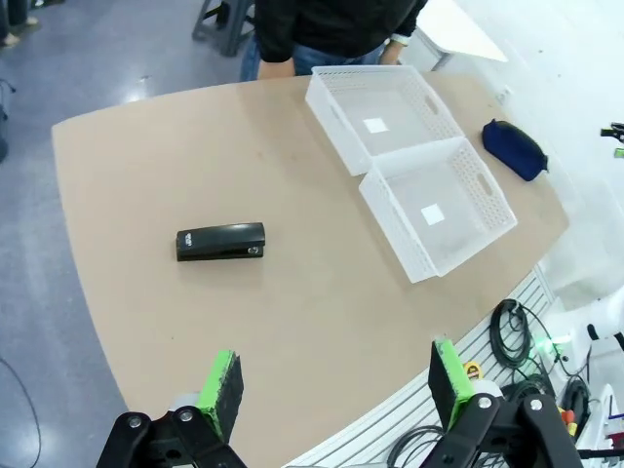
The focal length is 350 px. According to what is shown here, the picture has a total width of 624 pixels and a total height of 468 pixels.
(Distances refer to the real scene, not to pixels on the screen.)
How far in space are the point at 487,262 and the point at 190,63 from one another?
182.3cm

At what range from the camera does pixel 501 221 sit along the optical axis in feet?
2.210

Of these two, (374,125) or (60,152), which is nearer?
(60,152)

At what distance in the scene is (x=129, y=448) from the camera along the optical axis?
0.081 meters

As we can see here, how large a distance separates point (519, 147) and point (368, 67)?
0.469 m

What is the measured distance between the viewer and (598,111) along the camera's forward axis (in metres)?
1.264

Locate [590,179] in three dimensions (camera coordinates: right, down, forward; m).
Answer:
(1.459, -0.386, 1.463)

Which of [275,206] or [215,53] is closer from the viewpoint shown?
[275,206]

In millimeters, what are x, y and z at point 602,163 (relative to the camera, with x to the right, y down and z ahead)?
(1473, -460, 1364)

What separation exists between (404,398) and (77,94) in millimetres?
1917

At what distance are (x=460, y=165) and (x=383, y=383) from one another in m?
0.492

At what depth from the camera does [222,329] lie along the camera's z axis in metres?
0.437

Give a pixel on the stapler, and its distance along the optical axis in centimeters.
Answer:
(220, 243), 43.1 centimeters

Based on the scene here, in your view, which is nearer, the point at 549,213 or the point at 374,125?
the point at 374,125

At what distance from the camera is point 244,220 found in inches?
19.79

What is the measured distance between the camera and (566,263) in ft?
5.863

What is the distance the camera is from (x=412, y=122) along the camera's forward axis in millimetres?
742

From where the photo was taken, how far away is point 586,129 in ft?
4.483
